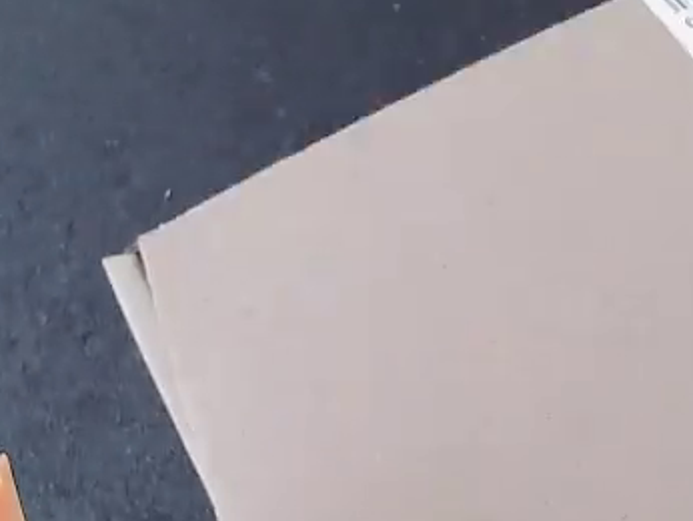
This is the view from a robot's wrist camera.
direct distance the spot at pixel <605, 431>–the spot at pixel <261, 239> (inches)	2.4
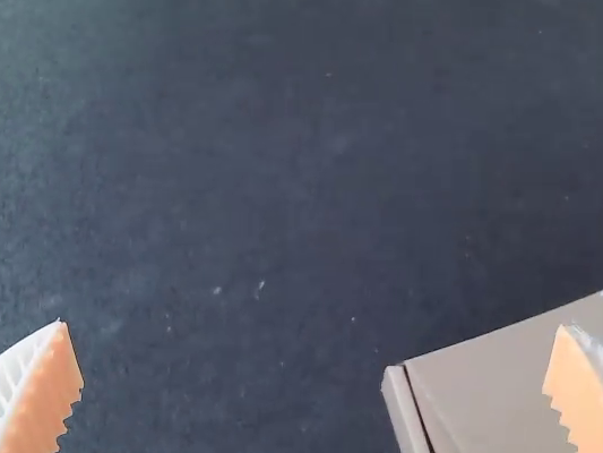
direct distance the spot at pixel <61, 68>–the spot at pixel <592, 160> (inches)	15.6
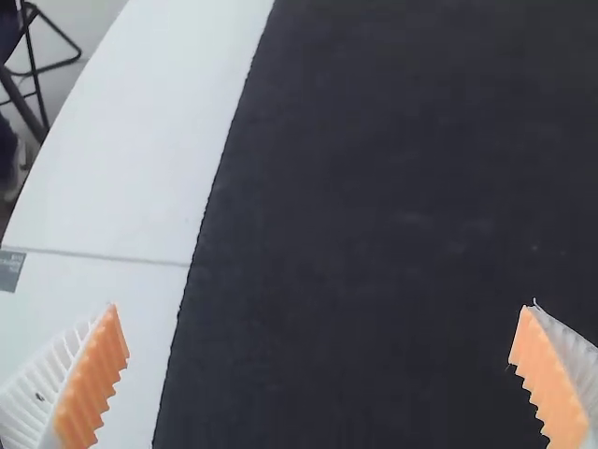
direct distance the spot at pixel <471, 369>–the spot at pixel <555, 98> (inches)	12.5
